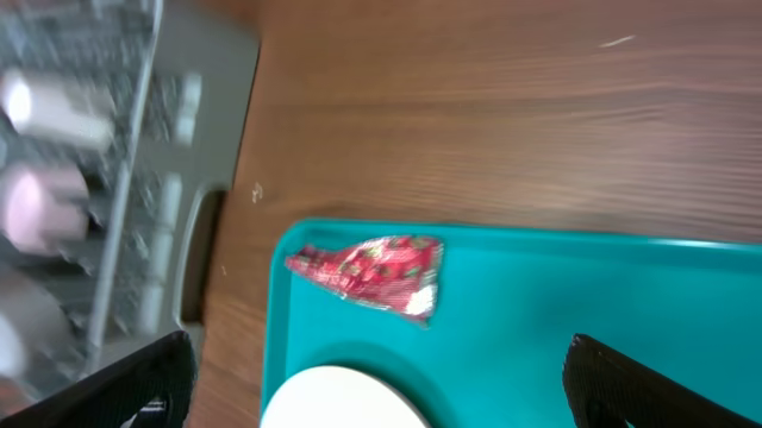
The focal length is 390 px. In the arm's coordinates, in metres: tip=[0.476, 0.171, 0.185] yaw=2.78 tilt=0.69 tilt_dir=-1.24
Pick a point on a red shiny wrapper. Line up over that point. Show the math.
Red shiny wrapper: at (379, 272)
Spot straight below the gripper: (509, 284)
Gap right in the image ~ -0.093 m
Gap up in the image ~ 0.005 m
Image right, in the arm's axes = (cos(yaw), sin(yaw)) = (cos(2.78), sin(2.78)) = (-0.935, 0.354)
Image up, in the arm's axes = (-sin(yaw), cos(yaw)) = (-0.354, -0.935)
Move = gap right * image right + gap up * image up = -0.093 * (-0.935, 0.354) + 0.005 * (-0.354, -0.935) = (0.085, -0.038) m
Goal = tip + move = (0.476, 0.171) + (0.085, -0.038) = (0.561, 0.133) m
Distance to move = sqrt(0.085**2 + (-0.038)**2) = 0.093 m
Lined up to begin with (within 0.02 m)? 0.093 >= 0.02, so no
